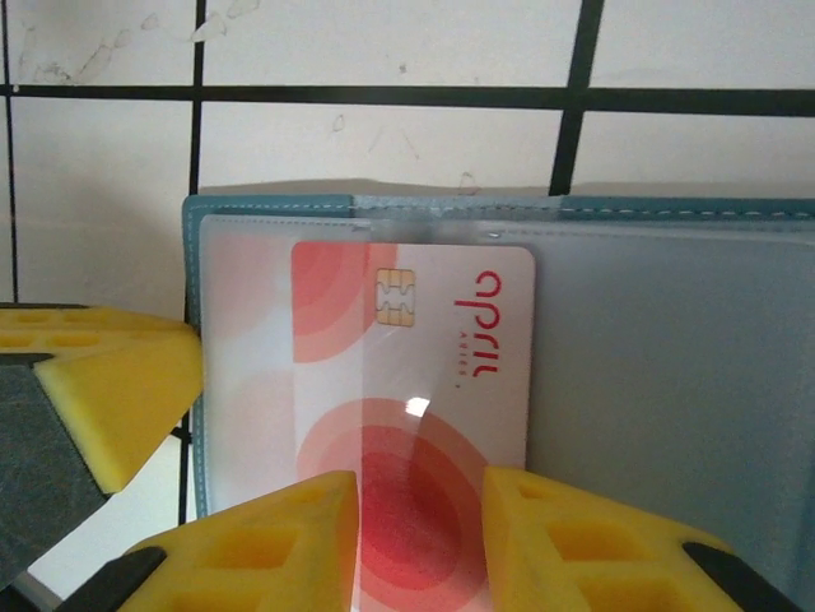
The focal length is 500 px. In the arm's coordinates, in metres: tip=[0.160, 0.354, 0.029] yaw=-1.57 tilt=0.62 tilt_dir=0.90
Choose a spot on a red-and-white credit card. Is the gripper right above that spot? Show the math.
Red-and-white credit card: at (414, 397)
Going straight down, the gripper lands at: (437, 480)
Offset right in the image ≈ -0.005 m
Offset up in the image ≈ 0.017 m
Image right, in the arm's axes = (cos(yaw), sin(yaw)) = (cos(-1.57), sin(-1.57)) = (0.001, -1.000)
Image up, in the arm's axes = (-sin(yaw), cos(yaw)) = (1.000, 0.001)
Move = offset right * image right + offset up * image up = -0.005 * (0.001, -1.000) + 0.017 * (1.000, 0.001) = (0.017, 0.005) m
Target = tip + move = (0.160, 0.354) + (0.017, 0.005) = (0.177, 0.359) m
Length of the move = sqrt(0.017^2 + 0.005^2) = 0.018 m
Lined up (within 0.02 m)? 0.018 < 0.02, so yes
